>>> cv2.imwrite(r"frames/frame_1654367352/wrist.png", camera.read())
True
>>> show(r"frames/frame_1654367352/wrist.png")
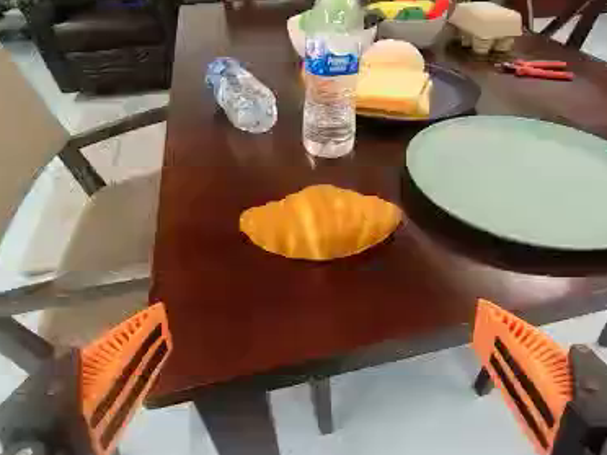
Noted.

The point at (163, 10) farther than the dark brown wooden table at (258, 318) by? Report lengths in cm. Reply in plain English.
Close to 206.4 cm.
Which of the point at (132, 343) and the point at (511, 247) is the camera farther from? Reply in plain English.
The point at (511, 247) sits farther back.
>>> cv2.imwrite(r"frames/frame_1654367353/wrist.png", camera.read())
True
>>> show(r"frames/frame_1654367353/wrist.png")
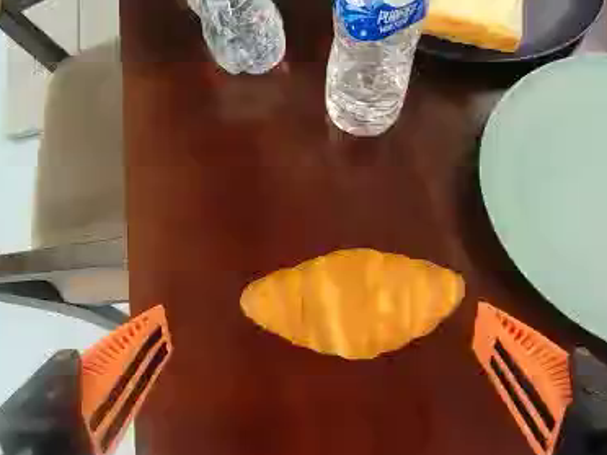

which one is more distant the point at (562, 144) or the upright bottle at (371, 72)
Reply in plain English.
That's the point at (562, 144).
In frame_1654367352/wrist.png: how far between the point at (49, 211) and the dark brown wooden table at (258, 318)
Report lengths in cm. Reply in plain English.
161.7 cm
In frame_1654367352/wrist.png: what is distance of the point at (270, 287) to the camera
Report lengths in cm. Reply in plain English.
31.6 cm, roughly.
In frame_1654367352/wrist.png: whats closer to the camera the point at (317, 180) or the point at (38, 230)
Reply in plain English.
The closer one is the point at (317, 180).
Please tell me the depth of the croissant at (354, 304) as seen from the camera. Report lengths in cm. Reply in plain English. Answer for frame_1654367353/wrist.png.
Roughly 22.5 cm from the viewpoint.
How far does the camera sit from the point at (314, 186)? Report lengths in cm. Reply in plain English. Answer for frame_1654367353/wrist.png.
Estimated at 30.4 cm.
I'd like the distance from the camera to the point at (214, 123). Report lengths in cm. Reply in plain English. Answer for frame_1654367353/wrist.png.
Looks like 33.0 cm.
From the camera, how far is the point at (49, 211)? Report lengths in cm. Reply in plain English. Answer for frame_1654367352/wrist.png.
158.3 cm or so.
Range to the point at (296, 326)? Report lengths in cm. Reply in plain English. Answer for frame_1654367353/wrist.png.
Around 23.8 cm.
